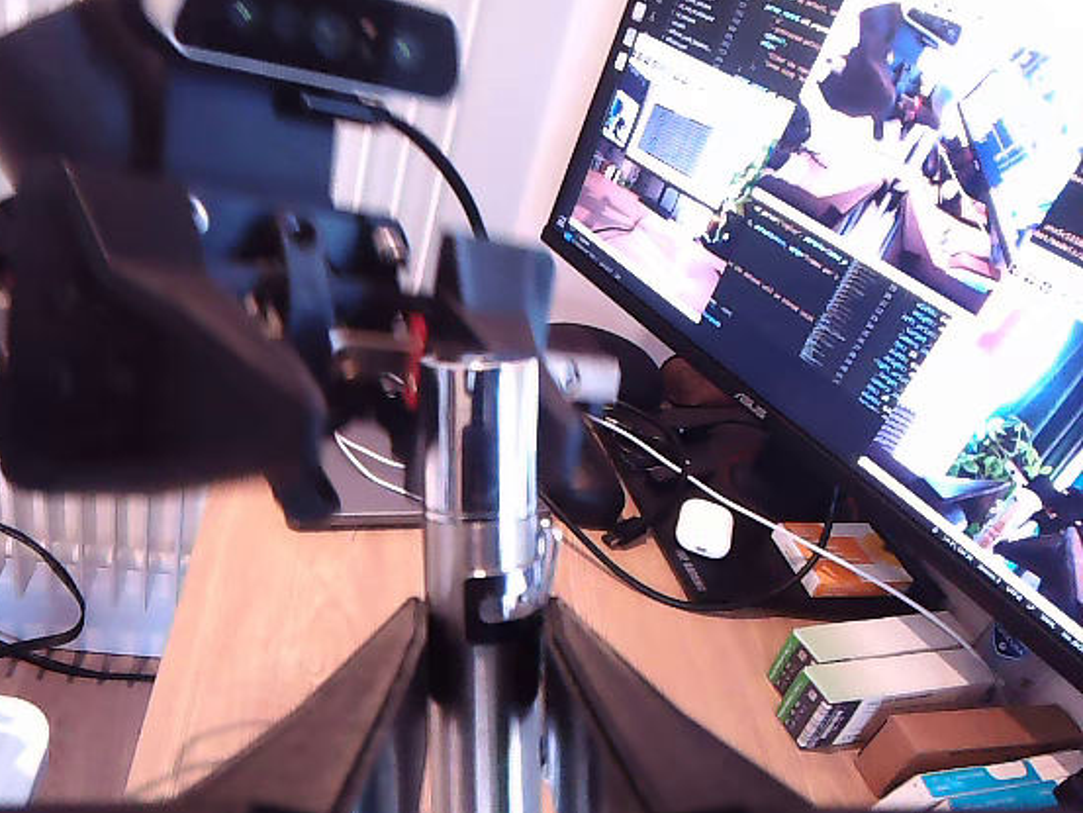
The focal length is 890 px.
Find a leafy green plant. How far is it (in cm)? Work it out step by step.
Position in the image: (1001, 453)
Edge pixels: (999, 479), (1004, 417)
Span in pixels = sqrt((1004 - 999)**2 + (479 - 417)**2) = 62 px
True span ~ 4.1 cm
Depth = focal length * true span / span in pixels = 890 * 4.1 / 62 = 58.9 cm
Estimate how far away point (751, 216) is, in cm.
73.6
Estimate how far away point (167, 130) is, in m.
0.223
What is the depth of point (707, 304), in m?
0.782
